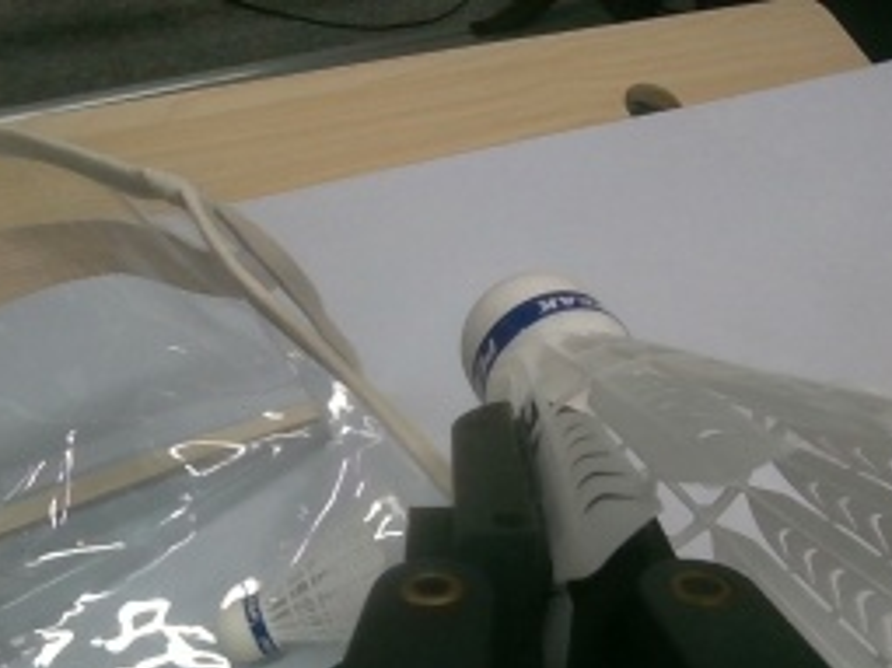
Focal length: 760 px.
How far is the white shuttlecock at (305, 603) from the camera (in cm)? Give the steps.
Real size ≈ 3.5 cm
Endpoints: (286, 575), (332, 641)
Size in the image = √((332 - 286)² + (641 - 575)²) = 80 px
Distance = focal length × real size / size in the image = 760 × 3.5 / 80 = 33.2 cm
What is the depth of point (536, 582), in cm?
8.1
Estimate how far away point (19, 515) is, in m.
0.32
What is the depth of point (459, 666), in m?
0.06
